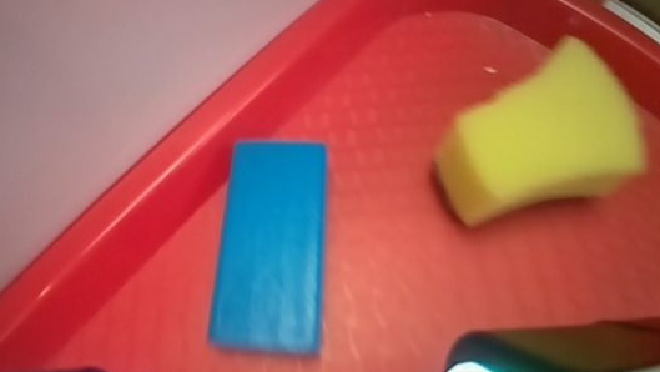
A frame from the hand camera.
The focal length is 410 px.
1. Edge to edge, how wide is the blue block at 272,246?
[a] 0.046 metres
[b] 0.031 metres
b
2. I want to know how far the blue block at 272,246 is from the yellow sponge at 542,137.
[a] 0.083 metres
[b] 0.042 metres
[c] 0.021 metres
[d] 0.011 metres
a
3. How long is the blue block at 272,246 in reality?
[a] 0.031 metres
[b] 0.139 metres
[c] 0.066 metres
c
